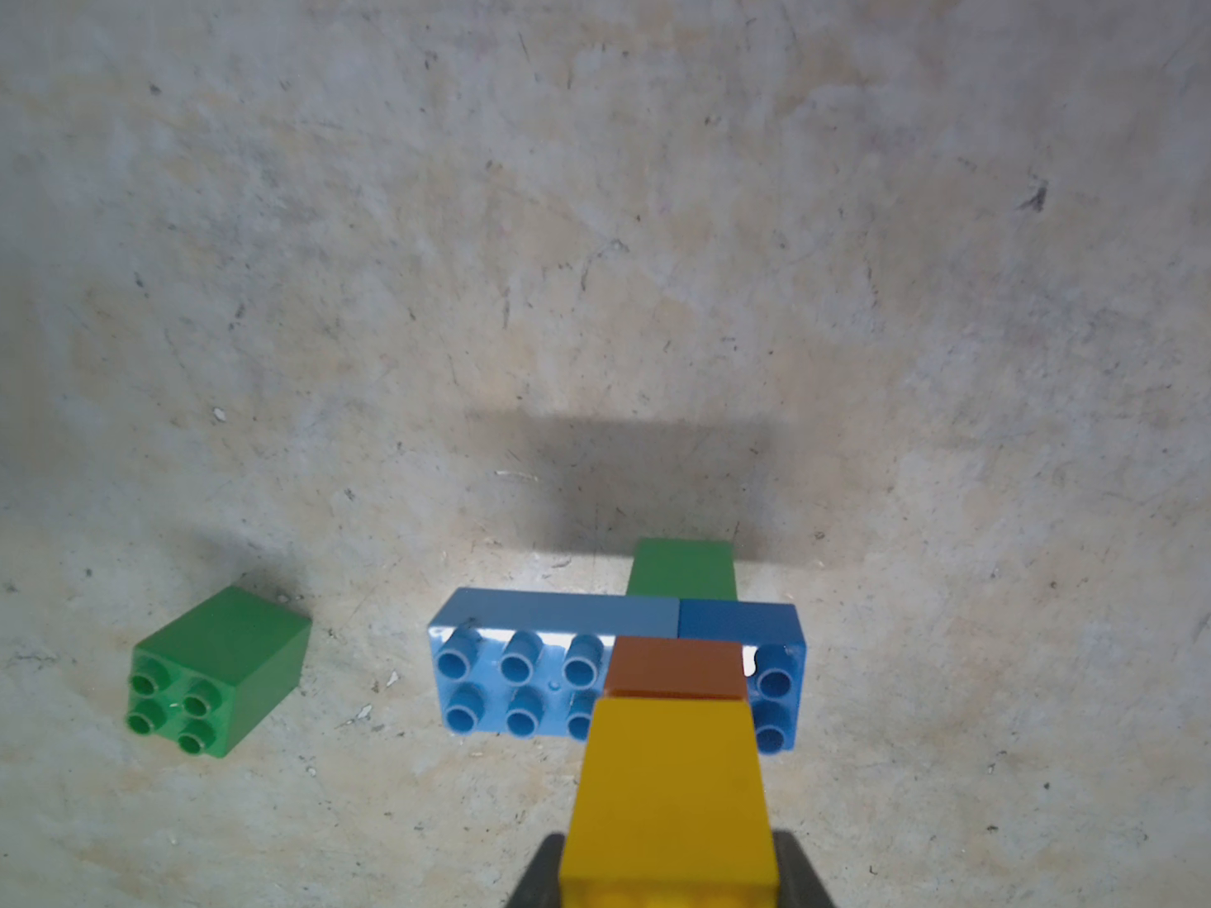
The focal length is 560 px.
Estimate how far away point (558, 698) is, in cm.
14.5
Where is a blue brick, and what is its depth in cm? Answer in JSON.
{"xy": [520, 648], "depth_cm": 13.8}
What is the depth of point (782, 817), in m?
0.237
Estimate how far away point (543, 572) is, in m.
0.202
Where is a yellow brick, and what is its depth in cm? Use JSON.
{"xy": [669, 862], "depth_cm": 8.1}
